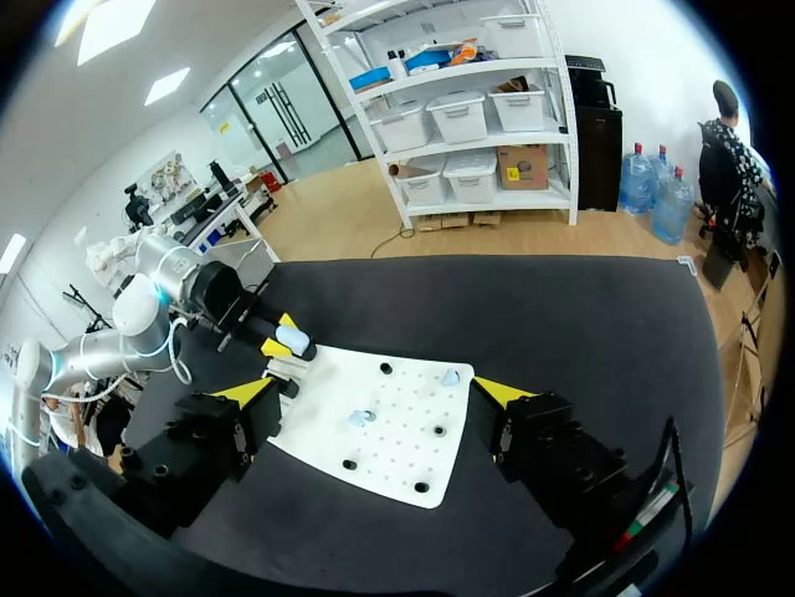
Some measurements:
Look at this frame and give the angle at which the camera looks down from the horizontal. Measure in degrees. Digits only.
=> 46
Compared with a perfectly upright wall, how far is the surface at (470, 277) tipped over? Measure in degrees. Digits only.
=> 90
